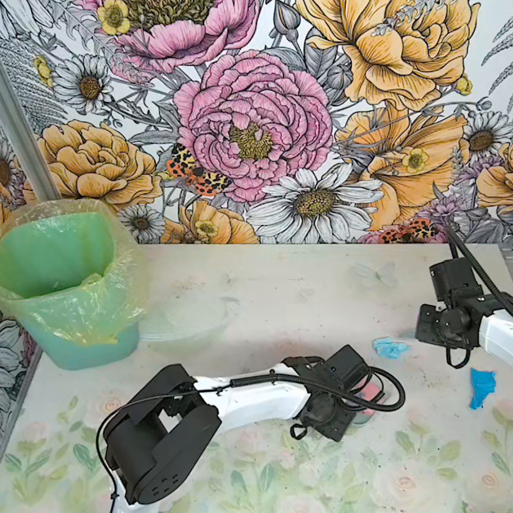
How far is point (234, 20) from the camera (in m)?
0.852
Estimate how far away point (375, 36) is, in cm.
87.9
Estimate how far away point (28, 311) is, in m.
0.791
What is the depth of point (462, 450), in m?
0.901
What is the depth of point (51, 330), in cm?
80.2
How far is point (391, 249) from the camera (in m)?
1.265
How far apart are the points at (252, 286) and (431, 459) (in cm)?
54.8
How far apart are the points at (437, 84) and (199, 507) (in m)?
0.921
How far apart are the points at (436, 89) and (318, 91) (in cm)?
24.0
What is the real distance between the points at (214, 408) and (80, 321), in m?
0.395
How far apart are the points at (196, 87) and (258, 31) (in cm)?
16.7
